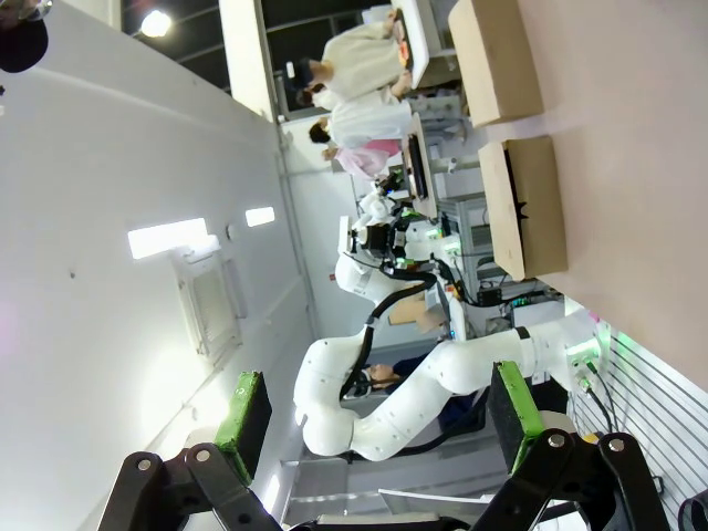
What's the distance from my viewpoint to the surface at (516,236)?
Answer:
The surface at (516,236) sits about 2.2 feet away.
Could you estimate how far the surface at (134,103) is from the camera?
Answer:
I'd say 7.1 feet.
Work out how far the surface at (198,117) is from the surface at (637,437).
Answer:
~11.5 feet
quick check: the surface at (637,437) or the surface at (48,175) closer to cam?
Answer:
That's the surface at (637,437).
